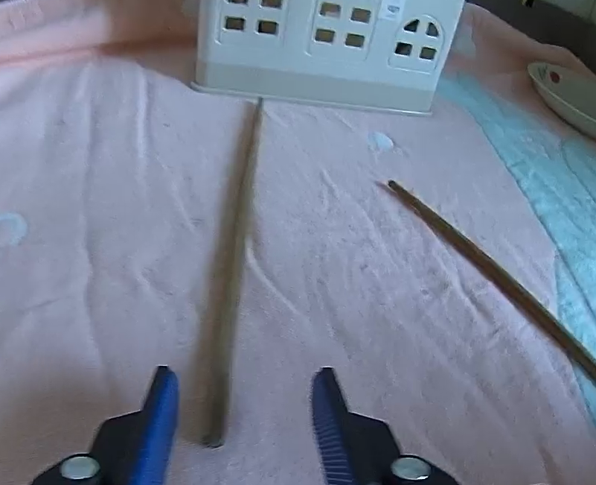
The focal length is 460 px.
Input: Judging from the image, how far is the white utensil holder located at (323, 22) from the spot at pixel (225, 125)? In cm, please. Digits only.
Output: 10.0
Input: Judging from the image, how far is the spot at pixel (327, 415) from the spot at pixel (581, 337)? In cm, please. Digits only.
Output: 17.1
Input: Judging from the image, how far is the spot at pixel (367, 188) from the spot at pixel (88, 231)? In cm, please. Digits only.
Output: 14.8
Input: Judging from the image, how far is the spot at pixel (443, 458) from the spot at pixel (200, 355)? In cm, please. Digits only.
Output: 9.3
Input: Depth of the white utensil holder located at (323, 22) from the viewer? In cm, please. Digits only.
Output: 28.6
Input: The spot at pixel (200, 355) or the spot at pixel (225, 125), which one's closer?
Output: spot at pixel (200, 355)
